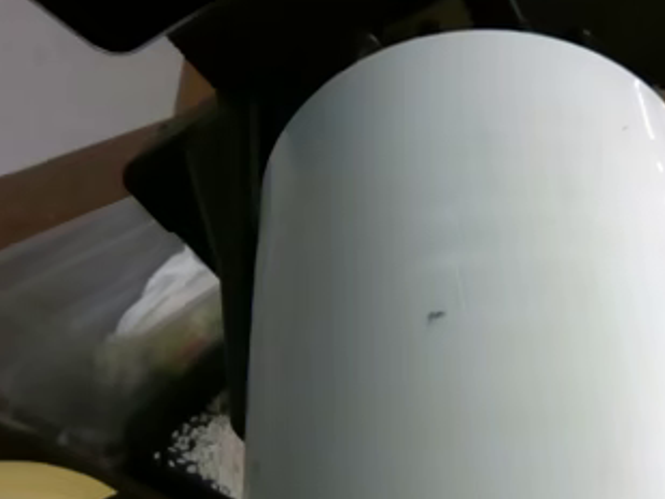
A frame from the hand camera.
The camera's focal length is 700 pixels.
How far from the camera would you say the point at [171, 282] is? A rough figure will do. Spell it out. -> seven hundred five millimetres
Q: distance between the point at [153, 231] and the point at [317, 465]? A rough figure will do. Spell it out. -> six hundred forty-seven millimetres
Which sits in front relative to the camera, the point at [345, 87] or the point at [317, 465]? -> the point at [317, 465]
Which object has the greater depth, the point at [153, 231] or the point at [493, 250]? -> the point at [153, 231]
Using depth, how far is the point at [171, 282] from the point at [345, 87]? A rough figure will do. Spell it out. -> six hundred twenty-four millimetres
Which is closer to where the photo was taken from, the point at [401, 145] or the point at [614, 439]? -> the point at [614, 439]
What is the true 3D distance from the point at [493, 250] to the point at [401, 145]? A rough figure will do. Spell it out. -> twenty millimetres
